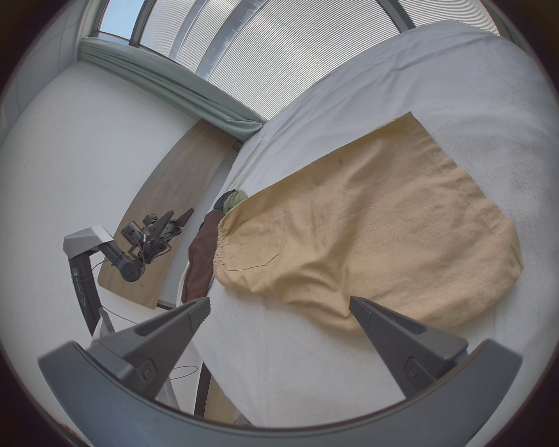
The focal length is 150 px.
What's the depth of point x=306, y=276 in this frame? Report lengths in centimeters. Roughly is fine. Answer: Its depth is about 17 cm.
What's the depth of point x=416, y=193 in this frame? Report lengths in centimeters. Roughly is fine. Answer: Its depth is about 13 cm.
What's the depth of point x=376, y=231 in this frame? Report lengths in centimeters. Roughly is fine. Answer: Its depth is about 16 cm.
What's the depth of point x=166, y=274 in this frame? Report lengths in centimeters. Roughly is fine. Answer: Its depth is about 76 cm.
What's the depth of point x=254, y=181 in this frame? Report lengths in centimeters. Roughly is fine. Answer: Its depth is about 54 cm.
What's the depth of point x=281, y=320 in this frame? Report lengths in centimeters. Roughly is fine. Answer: Its depth is about 20 cm.
